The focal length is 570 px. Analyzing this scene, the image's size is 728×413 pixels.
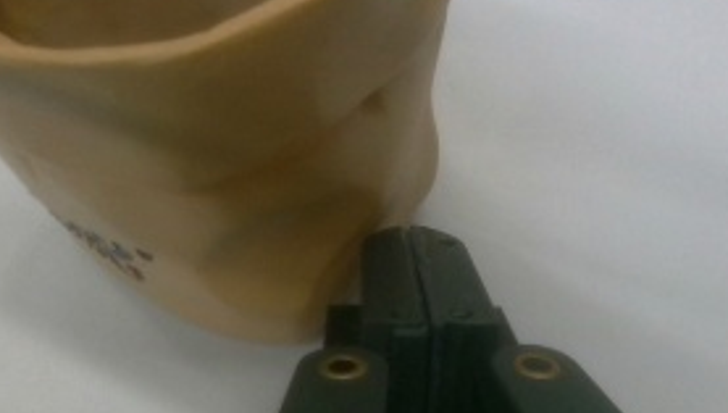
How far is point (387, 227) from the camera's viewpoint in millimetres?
96

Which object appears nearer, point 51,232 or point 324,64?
point 324,64

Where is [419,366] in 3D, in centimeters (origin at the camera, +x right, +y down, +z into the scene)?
(0.7, 2.1, 7.2)

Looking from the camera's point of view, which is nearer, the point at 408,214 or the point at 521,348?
the point at 521,348

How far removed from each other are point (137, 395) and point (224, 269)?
5.0 cm

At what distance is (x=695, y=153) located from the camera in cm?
13.3

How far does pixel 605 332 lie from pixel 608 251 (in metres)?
0.019

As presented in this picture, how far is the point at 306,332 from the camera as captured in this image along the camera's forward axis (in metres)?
0.092

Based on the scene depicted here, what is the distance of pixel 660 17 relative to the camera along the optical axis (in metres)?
0.159

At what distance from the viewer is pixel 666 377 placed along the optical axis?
4.19 inches

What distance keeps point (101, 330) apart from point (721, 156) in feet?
0.471

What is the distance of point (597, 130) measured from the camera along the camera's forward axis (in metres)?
0.139

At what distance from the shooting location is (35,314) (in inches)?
4.77

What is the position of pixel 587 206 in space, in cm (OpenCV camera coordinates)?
(5.0, 0.0, 12.7)

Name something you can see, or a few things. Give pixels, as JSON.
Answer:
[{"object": "tan fabric pouch", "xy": [195, 143]}]

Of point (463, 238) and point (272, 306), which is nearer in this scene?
point (272, 306)

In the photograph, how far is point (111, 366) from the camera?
0.374 feet
